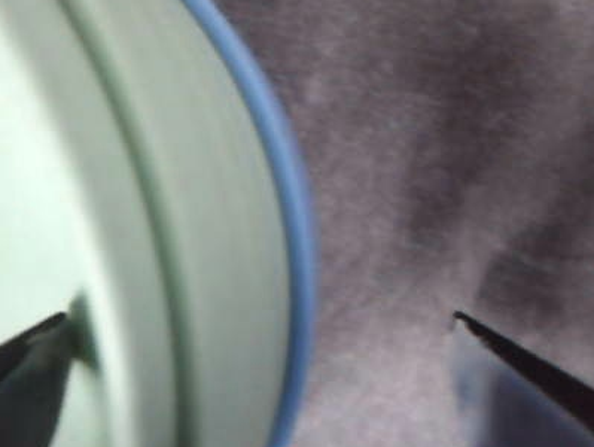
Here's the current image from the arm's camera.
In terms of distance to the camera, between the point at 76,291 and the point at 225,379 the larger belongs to the point at 76,291.
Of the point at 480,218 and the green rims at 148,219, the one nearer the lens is the green rims at 148,219.
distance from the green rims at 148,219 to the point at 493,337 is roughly 7 cm
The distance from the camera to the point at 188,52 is 9 cm.
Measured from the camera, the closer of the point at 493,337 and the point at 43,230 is the point at 493,337.
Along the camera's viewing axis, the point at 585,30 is 13 cm out.
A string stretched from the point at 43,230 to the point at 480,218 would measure 9 cm.
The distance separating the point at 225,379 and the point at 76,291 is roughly 7 cm.
